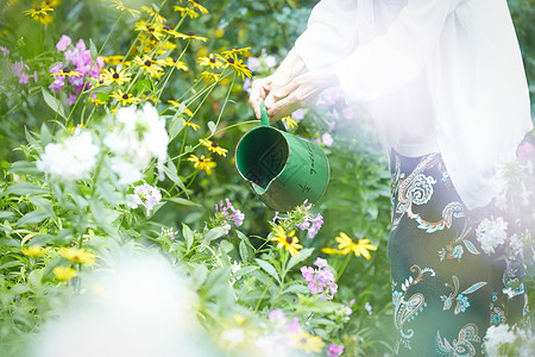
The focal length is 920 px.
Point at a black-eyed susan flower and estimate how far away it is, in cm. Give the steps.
Location: (351, 246)
Edge pixels: (323, 248), (376, 249)
Size in pixels = √((376 − 323)² + (249 − 248)²) = 53 px
Real size ≈ 8.6 cm
Depth = focal length × real size / size in pixels = 920 × 8.6 / 53 = 149.3 cm
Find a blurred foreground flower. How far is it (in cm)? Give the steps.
Location: (70, 157)
Edge pixels: (39, 169), (98, 146)
Size in pixels = √((98 − 39)² + (169 − 146)²) = 63 px
Real size ≈ 9.3 cm
Depth = focal length × real size / size in pixels = 920 × 9.3 / 63 = 135.8 cm
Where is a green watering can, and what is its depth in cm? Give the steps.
Location: (282, 166)
Edge pixels: (243, 137), (321, 194)
Size in pixels = √((321 − 243)² + (194 − 137)²) = 97 px
Real size ≈ 20.1 cm
Depth = focal length × real size / size in pixels = 920 × 20.1 / 97 = 190.6 cm
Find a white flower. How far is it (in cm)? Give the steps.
Location: (138, 139)
Edge pixels: (128, 182), (145, 104)
Size in pixels = √((145 − 128)² + (182 − 104)²) = 80 px
Real size ≈ 12.0 cm
Depth = focal length × real size / size in pixels = 920 × 12.0 / 80 = 138.0 cm
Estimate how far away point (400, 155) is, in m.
1.91
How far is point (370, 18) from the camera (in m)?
1.94
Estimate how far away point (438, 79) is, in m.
1.80
